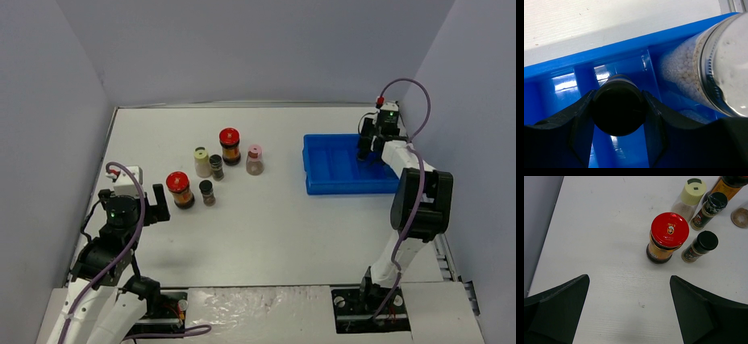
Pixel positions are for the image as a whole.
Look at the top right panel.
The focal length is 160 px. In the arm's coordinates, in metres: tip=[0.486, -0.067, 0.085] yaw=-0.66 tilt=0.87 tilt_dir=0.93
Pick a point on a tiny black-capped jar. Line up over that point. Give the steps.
Tiny black-capped jar: at (617, 114)
Where the gripper would land: (618, 93)
Error right in the image ≈ 0.001 m
Error up in the image ≈ -0.011 m
Image right, in the arm's axes = (cos(yaw), sin(yaw)) = (cos(-0.66), sin(-0.66)) = (0.790, -0.613)
Image up, in the arm's axes = (-sin(yaw), cos(yaw)) = (0.613, 0.790)
Move = error right · image right + error up · image up = 0.001 · (0.790, -0.613) + (-0.011) · (0.613, 0.790) = (-0.006, -0.009) m
Goal = tip + move = (0.486, -0.067) + (-0.006, -0.009) = (0.480, -0.076) m
Distance to move = √((-0.006)² + (-0.009)²) = 0.011 m
Lined up to begin with (within 0.02 m)? 0.011 < 0.02, so yes
